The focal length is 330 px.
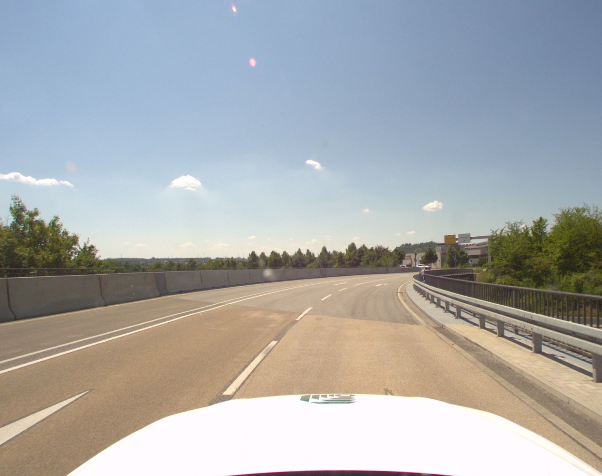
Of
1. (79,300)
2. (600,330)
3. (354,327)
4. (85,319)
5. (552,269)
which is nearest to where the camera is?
(600,330)

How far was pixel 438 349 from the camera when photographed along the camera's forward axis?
598 centimetres

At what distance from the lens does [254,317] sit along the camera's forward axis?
406 inches

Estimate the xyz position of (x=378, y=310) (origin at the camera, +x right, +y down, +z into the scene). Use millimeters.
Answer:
(2888, 2654, 12057)

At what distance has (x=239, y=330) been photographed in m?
8.18

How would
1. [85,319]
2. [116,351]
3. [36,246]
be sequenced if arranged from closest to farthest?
[116,351] → [85,319] → [36,246]

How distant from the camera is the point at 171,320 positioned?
9784mm

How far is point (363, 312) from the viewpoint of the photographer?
37.4 ft

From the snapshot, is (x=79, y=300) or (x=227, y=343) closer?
(x=227, y=343)

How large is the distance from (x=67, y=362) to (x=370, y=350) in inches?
201

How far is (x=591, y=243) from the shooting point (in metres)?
46.0

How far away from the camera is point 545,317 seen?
4.69m

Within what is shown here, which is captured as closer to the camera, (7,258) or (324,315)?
(324,315)

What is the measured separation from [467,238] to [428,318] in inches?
2755

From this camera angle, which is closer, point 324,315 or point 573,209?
point 324,315

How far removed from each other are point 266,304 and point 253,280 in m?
14.7

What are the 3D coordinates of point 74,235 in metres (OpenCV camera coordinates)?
(-12.17, -0.07, 19.08)

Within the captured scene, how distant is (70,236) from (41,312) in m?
8.75

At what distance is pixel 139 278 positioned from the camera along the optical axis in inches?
627

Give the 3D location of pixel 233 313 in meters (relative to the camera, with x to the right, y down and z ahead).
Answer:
(-2.21, 2.50, 11.11)

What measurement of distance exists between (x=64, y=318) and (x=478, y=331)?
11.5 meters

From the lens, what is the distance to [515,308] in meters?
6.63

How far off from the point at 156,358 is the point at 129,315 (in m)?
5.88
